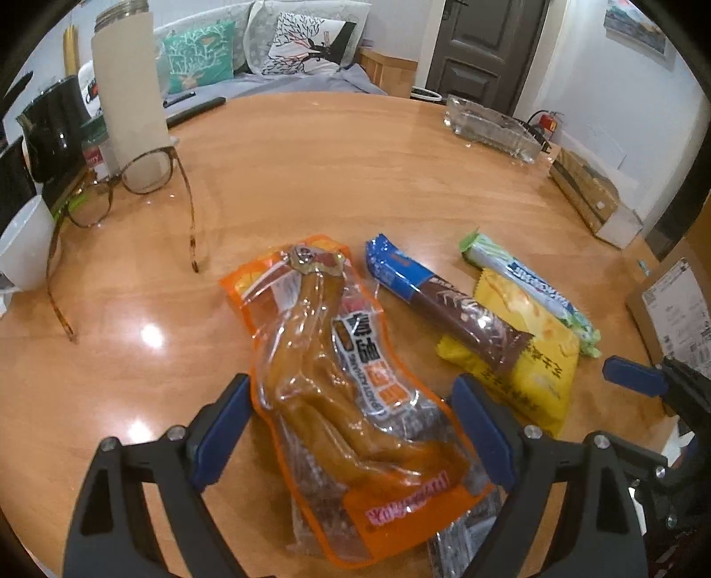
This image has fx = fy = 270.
Q: What's the camera depth reading for the spot at pixel column 434, row 116? A rough figure will do.
A: 16 inches
Q: Distance of the spot at pixel column 434, row 116 relative to the blue-and-brown bar located at column 445, row 307? A rough figure will do.
A: 17 inches
Q: What's the difference between how far the blue-and-brown bar located at column 445, row 307 is and how far the orange pouch located at column 351, row 391 is from the camera? A rough figure will do.
A: 1 inch
Q: Please report the distance between the lens and the spot at pixel column 354, row 131. A rough figure will do.
A: 12 inches
Q: The spot at pixel column 304, row 380 and the spot at pixel column 139, row 299: which is further from the camera?
A: The spot at pixel column 139, row 299
